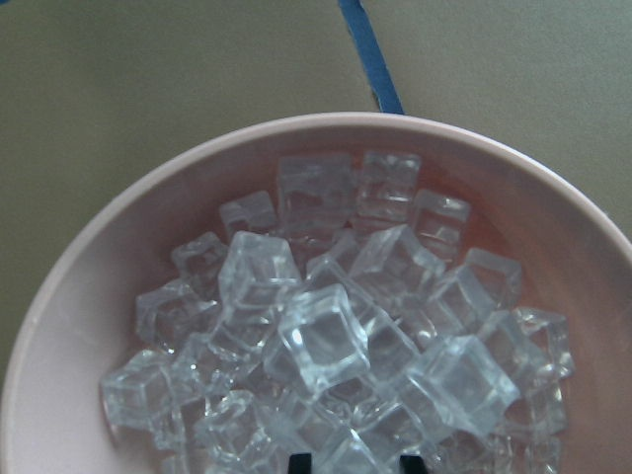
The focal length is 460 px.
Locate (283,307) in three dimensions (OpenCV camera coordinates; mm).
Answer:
(-11, 25, 156)

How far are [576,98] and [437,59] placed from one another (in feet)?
0.225

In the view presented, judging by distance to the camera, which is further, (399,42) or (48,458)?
(399,42)

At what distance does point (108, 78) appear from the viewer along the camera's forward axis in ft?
0.699

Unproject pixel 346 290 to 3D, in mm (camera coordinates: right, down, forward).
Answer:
(10, 19, 159)

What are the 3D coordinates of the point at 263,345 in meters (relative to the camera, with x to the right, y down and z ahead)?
(-0.020, 0.041, 0.169)

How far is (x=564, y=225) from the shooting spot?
0.444 feet

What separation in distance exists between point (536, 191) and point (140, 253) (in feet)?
0.415

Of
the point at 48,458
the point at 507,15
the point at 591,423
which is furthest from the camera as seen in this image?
the point at 507,15

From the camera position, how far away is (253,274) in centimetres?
14.8

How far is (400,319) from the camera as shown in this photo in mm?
164

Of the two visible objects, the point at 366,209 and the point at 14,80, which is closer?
the point at 366,209

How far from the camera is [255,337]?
16.7 cm

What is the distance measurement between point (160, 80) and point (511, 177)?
16.3 cm

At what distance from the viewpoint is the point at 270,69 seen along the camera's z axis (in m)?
0.213

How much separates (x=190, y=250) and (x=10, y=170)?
0.366ft

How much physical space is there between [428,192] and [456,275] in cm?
3.1

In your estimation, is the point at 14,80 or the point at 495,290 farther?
the point at 14,80

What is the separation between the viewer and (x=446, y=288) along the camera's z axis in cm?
16.0

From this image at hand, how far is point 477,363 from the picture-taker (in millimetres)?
142

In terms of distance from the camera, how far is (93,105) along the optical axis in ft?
0.703

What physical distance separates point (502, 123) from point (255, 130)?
146 mm

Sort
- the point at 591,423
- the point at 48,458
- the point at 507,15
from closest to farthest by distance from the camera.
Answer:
the point at 48,458 < the point at 591,423 < the point at 507,15
